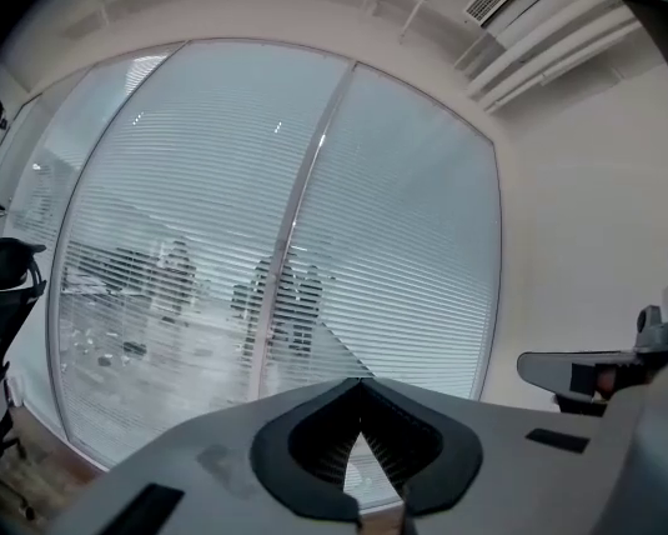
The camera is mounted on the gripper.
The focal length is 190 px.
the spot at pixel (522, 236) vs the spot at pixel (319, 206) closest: spot at pixel (319, 206)
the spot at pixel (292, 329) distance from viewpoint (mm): 596
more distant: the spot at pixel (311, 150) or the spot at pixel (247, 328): spot at pixel (311, 150)
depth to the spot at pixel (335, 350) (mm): 618
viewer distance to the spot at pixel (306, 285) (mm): 622
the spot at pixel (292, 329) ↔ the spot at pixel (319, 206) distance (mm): 430
